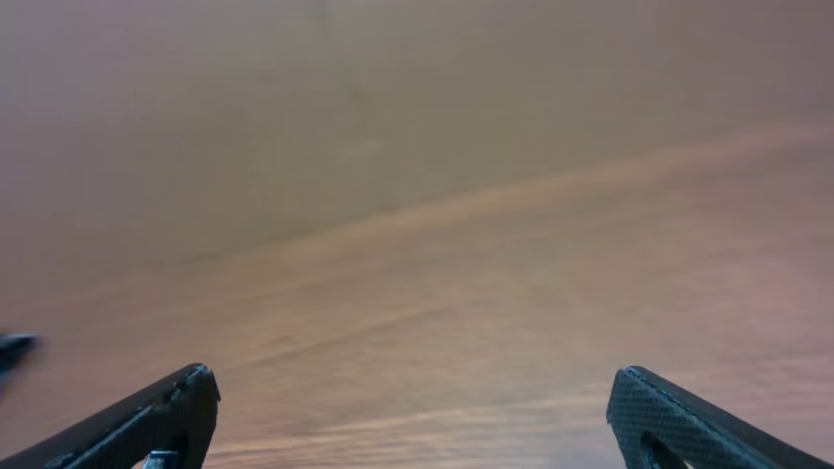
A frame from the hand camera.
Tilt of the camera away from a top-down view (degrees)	63°
